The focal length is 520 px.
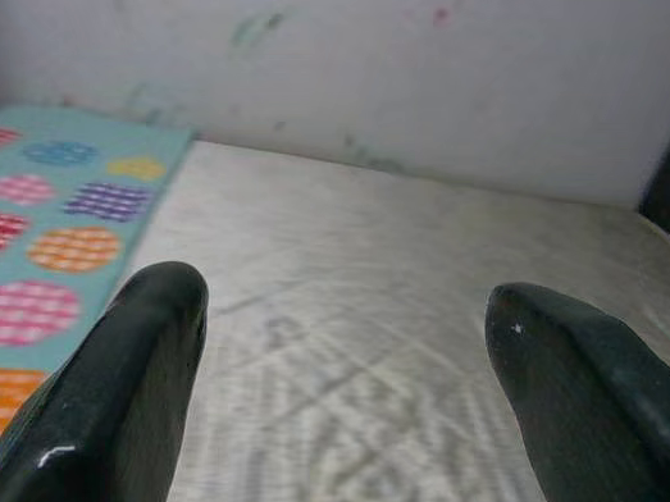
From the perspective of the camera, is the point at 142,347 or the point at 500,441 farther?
the point at 500,441

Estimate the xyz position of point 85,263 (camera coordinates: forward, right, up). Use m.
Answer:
(0.700, -0.344, -0.017)

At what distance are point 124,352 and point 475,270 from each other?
910 millimetres

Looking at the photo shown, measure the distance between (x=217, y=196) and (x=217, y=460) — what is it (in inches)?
22.79

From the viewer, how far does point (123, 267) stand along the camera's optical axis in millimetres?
716

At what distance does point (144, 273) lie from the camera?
95mm

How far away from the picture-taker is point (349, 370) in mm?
635

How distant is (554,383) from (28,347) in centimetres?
60.2

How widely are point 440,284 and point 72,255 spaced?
0.565 m

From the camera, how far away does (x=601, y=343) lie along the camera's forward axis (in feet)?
0.241

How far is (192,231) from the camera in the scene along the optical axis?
2.767ft

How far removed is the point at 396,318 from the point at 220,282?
0.846ft

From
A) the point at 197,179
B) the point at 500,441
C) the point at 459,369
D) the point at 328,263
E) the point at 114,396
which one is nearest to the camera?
the point at 114,396

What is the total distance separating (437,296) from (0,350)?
1.969 feet

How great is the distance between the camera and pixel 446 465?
537mm

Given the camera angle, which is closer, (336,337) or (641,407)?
(641,407)

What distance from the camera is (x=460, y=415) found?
607 millimetres

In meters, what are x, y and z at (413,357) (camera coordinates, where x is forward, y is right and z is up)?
(0.682, 0.102, -0.142)

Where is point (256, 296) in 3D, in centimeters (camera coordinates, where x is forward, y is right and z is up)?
(72.8, -11.0, -6.5)

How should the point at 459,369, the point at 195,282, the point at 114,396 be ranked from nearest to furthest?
the point at 114,396
the point at 195,282
the point at 459,369

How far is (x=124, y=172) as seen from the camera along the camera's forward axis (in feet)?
3.148

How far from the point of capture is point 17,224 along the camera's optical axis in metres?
0.741

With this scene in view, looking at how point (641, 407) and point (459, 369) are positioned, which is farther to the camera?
point (459, 369)
